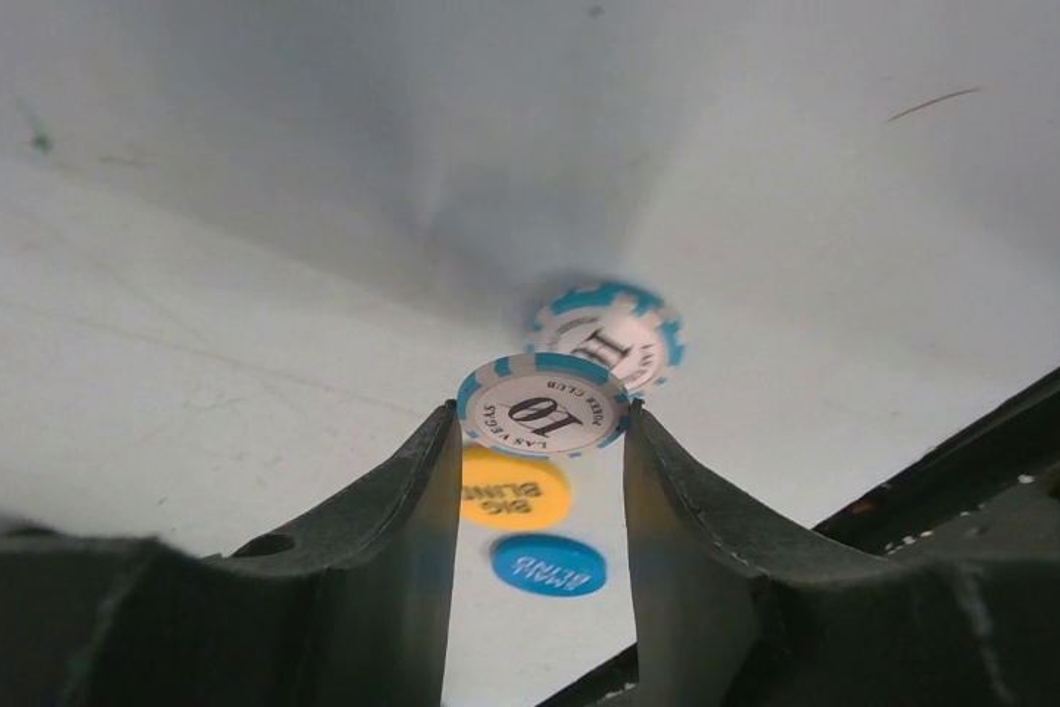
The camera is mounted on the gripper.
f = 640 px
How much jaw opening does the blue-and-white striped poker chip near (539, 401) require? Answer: 3.9 cm
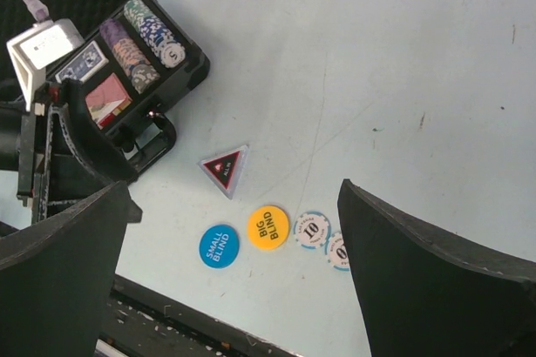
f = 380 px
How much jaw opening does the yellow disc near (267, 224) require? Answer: 4.8 cm
